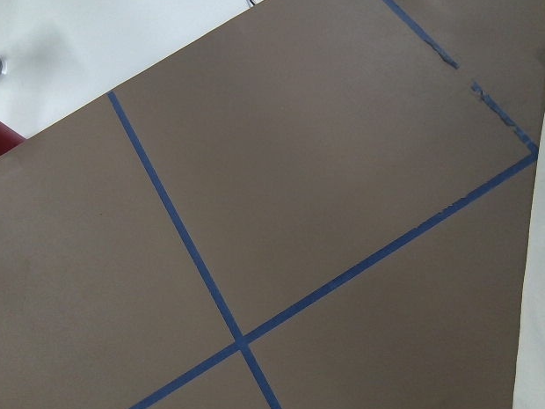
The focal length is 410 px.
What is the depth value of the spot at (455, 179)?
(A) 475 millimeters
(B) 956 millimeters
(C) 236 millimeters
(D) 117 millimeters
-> (A) 475 millimeters
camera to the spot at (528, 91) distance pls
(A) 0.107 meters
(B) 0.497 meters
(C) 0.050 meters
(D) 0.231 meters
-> (B) 0.497 meters
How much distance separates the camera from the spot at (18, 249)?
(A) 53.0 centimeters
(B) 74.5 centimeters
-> (A) 53.0 centimeters
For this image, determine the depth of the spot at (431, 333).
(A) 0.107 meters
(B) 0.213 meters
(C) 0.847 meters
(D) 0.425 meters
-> (D) 0.425 meters
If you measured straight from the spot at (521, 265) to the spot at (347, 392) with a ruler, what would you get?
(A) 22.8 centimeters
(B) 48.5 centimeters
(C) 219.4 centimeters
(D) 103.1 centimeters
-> (A) 22.8 centimeters
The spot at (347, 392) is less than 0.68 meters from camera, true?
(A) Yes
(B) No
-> (A) Yes
